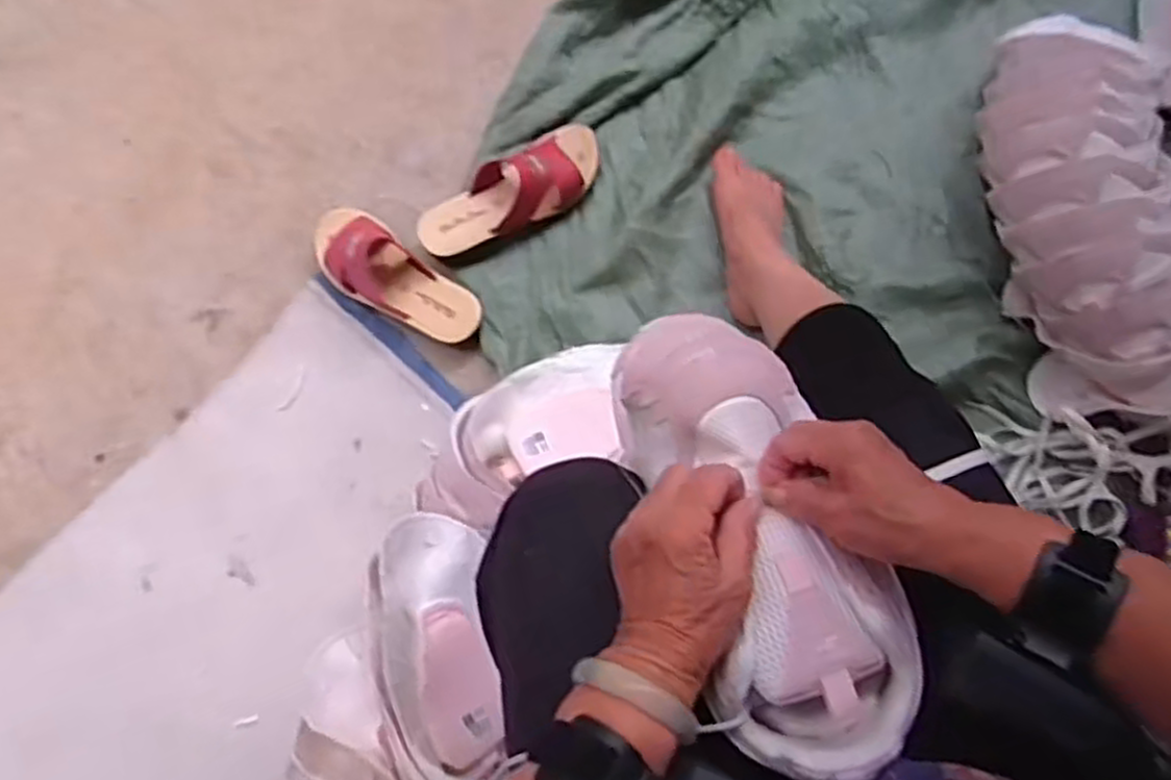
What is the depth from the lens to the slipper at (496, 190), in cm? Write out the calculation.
Edge pixels: (417, 238), (599, 152)
Physical size across the line of sight ≈ 23.1 cm
Apparent size = √((599 - 417)² + (238 - 152)²) = 201 px
Focal length ≈ 820 px
Distance from the camera = focal length × physical size / apparent size = 820 × 23.1 / 201 = 94.2 cm
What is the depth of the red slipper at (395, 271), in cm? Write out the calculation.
Edge pixels: (319, 220), (470, 339)
Physical size across the line of sight ≈ 21.5 cm
Apparent size = √((470 - 319)² + (339 - 220)²) = 192 px
Distance from the camera = focal length × physical size / apparent size = 820 × 21.5 / 192 = 91.8 cm
